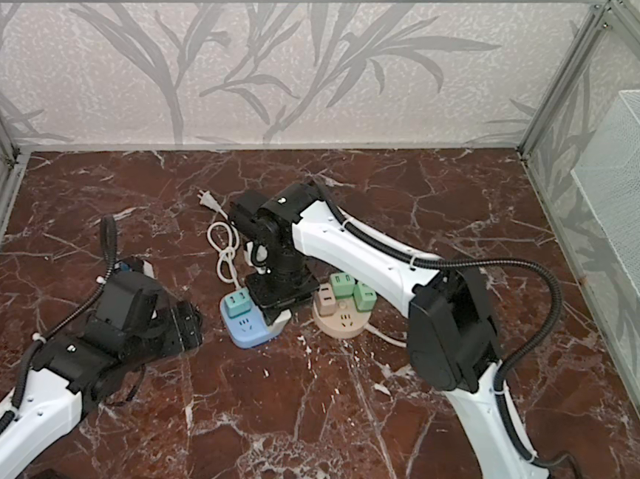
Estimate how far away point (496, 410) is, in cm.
60.5
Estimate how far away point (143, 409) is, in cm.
86.9
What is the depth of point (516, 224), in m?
1.112
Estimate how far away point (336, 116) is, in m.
1.229
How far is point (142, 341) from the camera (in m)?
0.686
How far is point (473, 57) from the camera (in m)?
1.114
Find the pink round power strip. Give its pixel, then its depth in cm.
(348, 320), 93.9 cm
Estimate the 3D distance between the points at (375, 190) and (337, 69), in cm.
27.1
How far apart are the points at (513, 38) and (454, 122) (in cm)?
23.1
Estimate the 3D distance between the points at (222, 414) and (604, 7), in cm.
97.7
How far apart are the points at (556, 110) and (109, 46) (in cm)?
94.1
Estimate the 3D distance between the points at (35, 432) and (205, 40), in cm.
78.1
